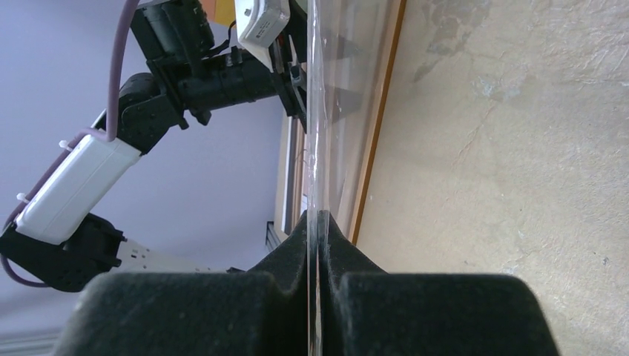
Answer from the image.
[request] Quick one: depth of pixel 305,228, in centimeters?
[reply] 11.5
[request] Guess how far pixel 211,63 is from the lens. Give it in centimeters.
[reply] 33.4
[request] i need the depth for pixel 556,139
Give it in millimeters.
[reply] 183
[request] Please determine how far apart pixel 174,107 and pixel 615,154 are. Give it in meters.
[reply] 0.355
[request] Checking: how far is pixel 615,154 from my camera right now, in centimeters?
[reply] 15.7
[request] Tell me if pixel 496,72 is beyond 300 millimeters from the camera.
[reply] no
